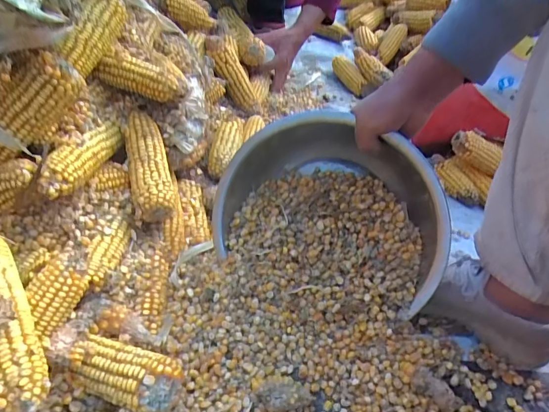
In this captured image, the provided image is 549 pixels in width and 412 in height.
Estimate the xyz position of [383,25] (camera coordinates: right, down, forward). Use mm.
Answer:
(352, -582, 1271)

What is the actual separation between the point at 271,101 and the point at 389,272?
52.2cm

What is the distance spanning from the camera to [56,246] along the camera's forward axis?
0.46 m

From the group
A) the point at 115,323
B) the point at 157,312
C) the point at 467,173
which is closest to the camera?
the point at 115,323

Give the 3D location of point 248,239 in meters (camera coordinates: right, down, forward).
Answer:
(-0.035, 0.044, 0.518)

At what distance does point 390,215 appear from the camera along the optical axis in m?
0.49

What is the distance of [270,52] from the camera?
2.983 ft

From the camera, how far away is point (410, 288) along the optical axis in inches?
18.22

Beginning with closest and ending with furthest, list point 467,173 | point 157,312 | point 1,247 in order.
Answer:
1. point 1,247
2. point 157,312
3. point 467,173

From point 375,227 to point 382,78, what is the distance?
64.6 cm

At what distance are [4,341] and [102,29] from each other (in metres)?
0.38

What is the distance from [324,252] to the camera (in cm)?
49.7

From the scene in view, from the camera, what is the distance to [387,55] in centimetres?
105.7

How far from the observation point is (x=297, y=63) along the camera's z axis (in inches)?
43.13

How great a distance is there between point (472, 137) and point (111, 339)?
640mm

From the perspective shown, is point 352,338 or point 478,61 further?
point 352,338

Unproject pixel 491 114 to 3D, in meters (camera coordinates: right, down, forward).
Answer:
(0.423, -0.178, 0.765)

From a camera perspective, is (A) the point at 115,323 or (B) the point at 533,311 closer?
(A) the point at 115,323

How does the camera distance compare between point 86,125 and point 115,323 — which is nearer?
point 115,323

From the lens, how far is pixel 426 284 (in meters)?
0.46

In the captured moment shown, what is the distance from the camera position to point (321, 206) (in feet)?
1.67

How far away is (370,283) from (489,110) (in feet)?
1.64

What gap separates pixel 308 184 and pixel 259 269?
0.422 ft
